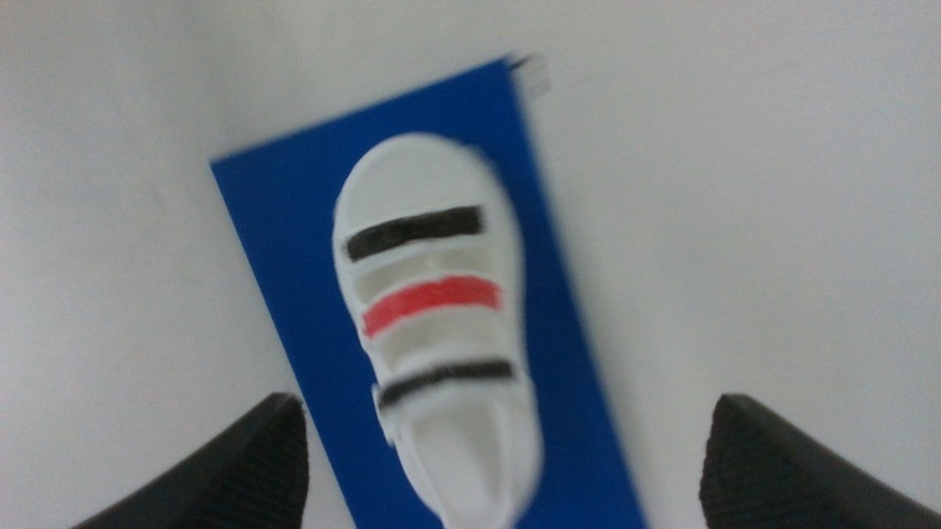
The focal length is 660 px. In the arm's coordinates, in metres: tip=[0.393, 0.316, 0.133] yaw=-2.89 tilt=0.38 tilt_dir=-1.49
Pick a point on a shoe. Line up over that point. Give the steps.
Shoe: at (434, 331)
Where the gripper would land: (474, 387)
Error right in the picture ≈ -0.010 m
Error up in the picture ≈ 0.016 m
Picture right, in the arm's axes = (cos(yaw), sin(yaw)) = (cos(-2.89), sin(-2.89)) = (-0.969, -0.249)
Picture up, in the arm's axes = (-sin(yaw), cos(yaw)) = (0.249, -0.969)
Move = error right × picture right + error up × picture up = -0.010 × (-0.969, -0.249) + 0.016 × (0.249, -0.969) = (0.014, -0.013) m
New position = tip + move = (0.393, 0.316) + (0.014, -0.013) = (0.407, 0.303) m
Length of the move = √(0.014² + (-0.013)²) = 0.019 m
Lined up already (within 0.02 m)? 0.019 < 0.02, so yes
